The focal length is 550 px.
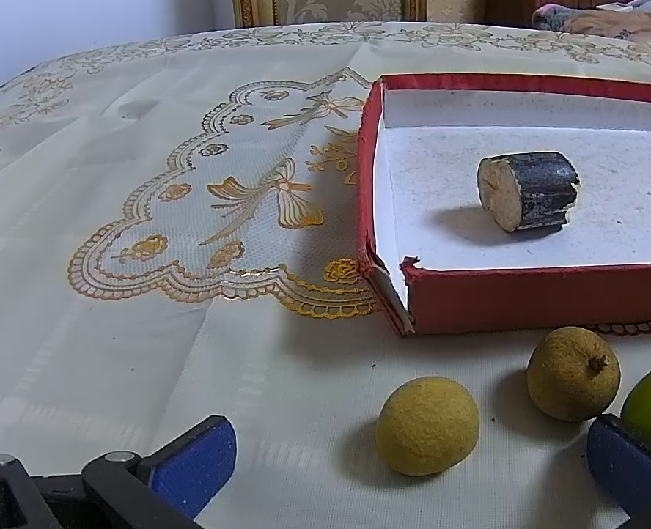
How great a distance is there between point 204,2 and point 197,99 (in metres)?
0.60

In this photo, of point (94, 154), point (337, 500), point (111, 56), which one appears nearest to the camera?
point (337, 500)

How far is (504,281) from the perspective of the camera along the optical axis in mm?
162

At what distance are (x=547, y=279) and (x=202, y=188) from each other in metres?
0.20

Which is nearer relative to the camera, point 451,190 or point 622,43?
point 451,190

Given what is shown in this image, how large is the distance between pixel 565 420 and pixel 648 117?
0.26 meters

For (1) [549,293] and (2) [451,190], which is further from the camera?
(2) [451,190]

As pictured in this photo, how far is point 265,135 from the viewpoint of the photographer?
34.8cm

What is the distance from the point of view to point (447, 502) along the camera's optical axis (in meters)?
0.13

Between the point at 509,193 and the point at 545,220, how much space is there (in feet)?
0.07

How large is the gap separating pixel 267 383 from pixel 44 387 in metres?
0.09

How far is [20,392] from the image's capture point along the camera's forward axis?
180 millimetres

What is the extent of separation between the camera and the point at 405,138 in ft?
1.03

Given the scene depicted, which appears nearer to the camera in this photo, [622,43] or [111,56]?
[622,43]

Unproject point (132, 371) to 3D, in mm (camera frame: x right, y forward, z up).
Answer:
(-70, 186, -37)

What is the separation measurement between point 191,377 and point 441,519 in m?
0.09

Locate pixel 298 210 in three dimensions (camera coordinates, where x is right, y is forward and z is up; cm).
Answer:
(-1.3, 25.6, 2.5)

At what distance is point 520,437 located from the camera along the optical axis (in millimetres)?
148

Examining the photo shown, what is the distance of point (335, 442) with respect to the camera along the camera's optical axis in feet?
0.51

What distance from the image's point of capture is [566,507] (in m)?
0.13

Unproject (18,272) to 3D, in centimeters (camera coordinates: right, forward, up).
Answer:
(-15.5, 24.5, -0.2)

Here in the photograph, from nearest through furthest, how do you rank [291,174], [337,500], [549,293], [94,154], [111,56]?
1. [337,500]
2. [549,293]
3. [291,174]
4. [94,154]
5. [111,56]

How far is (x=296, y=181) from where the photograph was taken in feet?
0.91
